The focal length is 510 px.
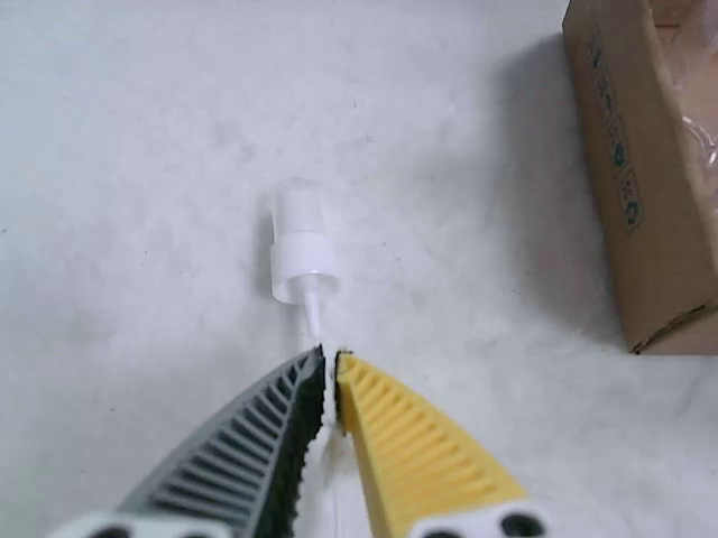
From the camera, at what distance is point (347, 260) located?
18.3 centimetres

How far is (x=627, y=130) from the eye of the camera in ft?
0.542

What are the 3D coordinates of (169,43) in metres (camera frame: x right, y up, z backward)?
(-0.085, 0.102, -0.228)

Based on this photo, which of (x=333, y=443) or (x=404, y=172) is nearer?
(x=333, y=443)

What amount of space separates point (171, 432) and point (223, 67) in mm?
152

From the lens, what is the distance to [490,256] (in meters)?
0.183

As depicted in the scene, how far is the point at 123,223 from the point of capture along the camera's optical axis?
0.626ft

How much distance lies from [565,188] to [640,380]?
0.074 meters

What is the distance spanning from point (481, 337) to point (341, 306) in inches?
1.92

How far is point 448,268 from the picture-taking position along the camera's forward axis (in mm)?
181

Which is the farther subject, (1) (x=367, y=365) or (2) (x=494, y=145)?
(2) (x=494, y=145)

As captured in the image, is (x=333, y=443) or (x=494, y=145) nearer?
(x=333, y=443)

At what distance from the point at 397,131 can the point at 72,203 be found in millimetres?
130

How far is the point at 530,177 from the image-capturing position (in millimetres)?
195

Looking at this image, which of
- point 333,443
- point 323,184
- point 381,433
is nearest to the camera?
point 381,433

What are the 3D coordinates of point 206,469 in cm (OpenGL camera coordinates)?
(-2.7, -3.5, -9.0)

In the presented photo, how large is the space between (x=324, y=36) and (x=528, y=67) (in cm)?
9.0

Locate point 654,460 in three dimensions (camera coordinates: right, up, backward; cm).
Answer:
(8.9, -5.8, -15.4)

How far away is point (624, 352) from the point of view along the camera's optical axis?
0.549 ft

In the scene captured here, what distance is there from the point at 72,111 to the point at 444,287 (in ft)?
0.561

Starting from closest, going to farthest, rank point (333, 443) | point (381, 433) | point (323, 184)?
point (381, 433), point (333, 443), point (323, 184)

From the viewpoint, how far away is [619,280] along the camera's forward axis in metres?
0.171

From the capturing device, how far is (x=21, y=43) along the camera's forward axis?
9.08 inches
